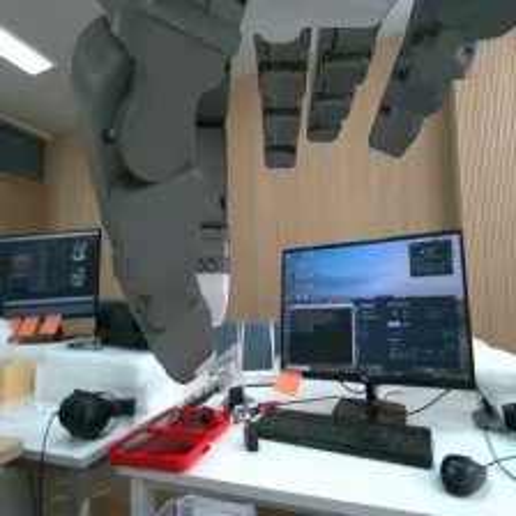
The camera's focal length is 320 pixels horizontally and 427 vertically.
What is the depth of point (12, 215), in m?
3.669
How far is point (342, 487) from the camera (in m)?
0.598
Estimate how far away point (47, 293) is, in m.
1.511
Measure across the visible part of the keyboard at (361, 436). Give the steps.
True span ≈ 42.1 cm
Edge pixels: (262, 419), (432, 449)
Span in pixels = √((432 − 262)² + (449 − 419)²) = 173 px
